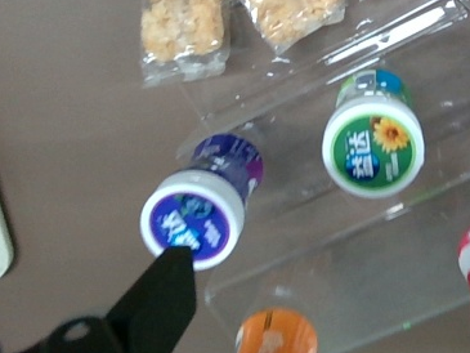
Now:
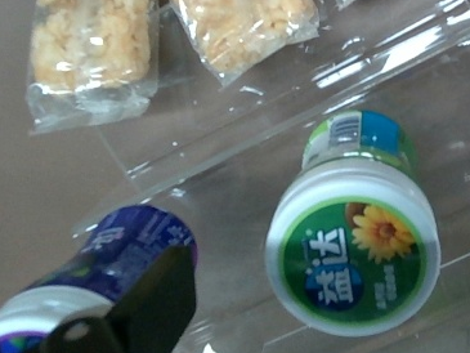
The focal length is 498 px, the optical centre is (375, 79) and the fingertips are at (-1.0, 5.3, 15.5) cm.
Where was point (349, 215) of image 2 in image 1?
[372, 123]
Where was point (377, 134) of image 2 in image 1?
[387, 82]
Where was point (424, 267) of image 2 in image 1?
[414, 155]
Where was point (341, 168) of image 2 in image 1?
[365, 99]
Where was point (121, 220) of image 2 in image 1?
[216, 142]
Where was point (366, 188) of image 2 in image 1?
[381, 109]
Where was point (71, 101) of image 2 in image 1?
[171, 64]
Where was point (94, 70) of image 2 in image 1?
[188, 42]
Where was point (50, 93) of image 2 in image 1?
[156, 59]
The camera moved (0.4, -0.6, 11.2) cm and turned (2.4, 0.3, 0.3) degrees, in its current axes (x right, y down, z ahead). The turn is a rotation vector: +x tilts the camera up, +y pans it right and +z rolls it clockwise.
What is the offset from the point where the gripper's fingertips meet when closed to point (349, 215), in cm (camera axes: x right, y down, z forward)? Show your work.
Match in image 1: (372, 123)
Lens distortion: small
Corrected for the turn = (372, 123) rotated by (-2.4, -0.3, -0.3) degrees = (370, 144)
Shift in y = 144 − 215 = -71 px
Pixels from centre = 144 − 79 = 65 px
Depth = (focal length × move down − pixels from centre × move ahead) ÷ shift = (498 × (-0.6) − 65 × 11.2) ÷ (-71) = (-298.8 − 728) ÷ (-71) = -1026.8 ÷ (-71) = 14.5 cm
Right of the camera = (x − centre x) × depth ÷ focal length = (349 − 375) × 14.5 ÷ 498 = -0.8 cm
Down from the camera = (y − centre y) × depth ÷ focal length = (215 − 79) × 14.5 ÷ 498 = 4.0 cm
Offset = (right, down, depth) − fingertips = (-0.8, 4.0, 14.5) − (-1.0, 5.3, 15.5) = (0.2, -1.3, -1.0) cm
If I closed now, would that point be between the fingertips? maybe
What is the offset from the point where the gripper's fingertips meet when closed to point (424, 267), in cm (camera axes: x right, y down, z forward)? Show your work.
Match in image 1: (414, 155)
Lens distortion: small
Corrected for the turn = (414, 155) rotated by (-2.4, -0.3, -0.3) degrees = (412, 176)
Shift in y = 176 − 267 = -91 px
Pixels from centre = 176 − 79 = 97 px
Depth = (focal length × move down − pixels from centre × move ahead) ÷ shift = (498 × (-0.6) − 97 × 11.2) ÷ (-91) = (-298.8 − 1086.4) ÷ (-91) = -1385.2 ÷ (-91) = 15.2 cm
Right of the camera = (x − centre x) × depth ÷ focal length = (424 − 375) × 15.2 ÷ 498 = 1.5 cm
Down from the camera = (y − centre y) × depth ÷ focal length = (267 − 79) × 15.2 ÷ 498 = 5.7 cm
Offset = (right, down, depth) − fingertips = (1.5, 5.7, 15.2) − (-1.0, 5.3, 15.5) = (2.5, 0.4, -0.3) cm
If I closed now, would that point be between the fingertips? maybe
